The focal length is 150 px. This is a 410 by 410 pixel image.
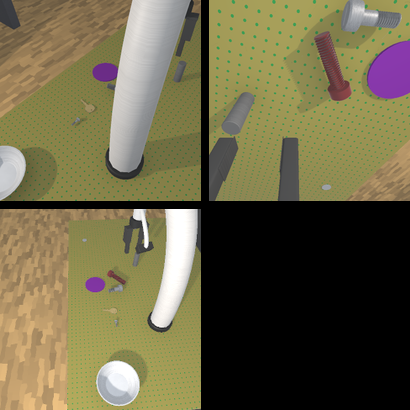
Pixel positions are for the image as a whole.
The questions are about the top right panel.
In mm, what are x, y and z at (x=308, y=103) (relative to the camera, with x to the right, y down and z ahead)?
(-2, 5, 244)

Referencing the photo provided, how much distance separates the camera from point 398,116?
10.70 inches

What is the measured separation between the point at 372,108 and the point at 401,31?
0.12m

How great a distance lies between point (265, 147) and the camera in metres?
0.30

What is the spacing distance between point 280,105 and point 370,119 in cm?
16.0

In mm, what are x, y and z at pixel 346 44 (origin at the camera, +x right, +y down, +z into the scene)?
(48, -73, 198)

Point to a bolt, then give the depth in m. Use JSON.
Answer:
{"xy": [332, 68], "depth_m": 0.190}

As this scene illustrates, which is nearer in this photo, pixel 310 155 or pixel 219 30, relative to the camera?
pixel 219 30

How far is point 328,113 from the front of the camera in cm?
25.8

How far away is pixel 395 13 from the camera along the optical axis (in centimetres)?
16.6

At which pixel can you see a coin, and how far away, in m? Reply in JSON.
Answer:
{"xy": [326, 187], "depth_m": 0.385}

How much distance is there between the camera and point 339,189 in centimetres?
39.8

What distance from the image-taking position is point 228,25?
0.17 meters

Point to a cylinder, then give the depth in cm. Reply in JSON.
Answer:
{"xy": [238, 114], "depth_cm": 18.0}

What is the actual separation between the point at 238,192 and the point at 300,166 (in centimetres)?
20.3

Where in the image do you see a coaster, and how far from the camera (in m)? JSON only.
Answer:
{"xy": [399, 69], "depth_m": 0.218}

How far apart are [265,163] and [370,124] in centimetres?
23.5

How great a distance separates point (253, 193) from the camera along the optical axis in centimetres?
39.0

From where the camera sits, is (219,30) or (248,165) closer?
(219,30)

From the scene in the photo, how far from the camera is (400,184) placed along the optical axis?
197.5cm
